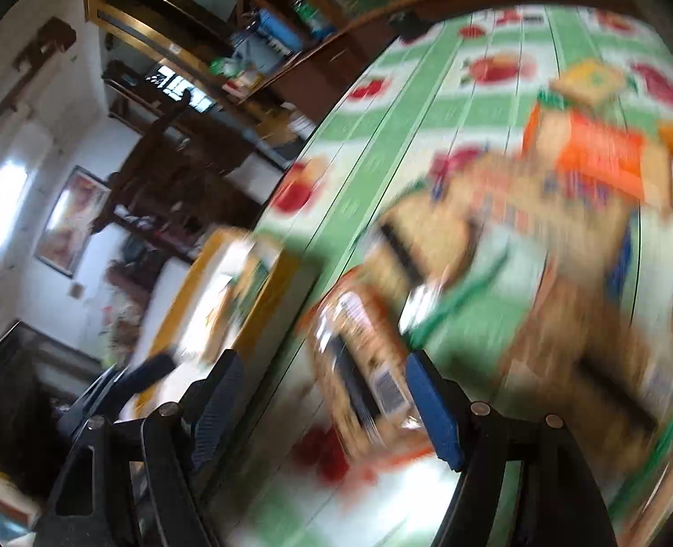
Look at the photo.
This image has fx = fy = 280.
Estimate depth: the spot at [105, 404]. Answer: ~123 millimeters
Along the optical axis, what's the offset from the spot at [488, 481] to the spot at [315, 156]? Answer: ~280 millimeters
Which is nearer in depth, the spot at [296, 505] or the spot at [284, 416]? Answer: the spot at [296, 505]
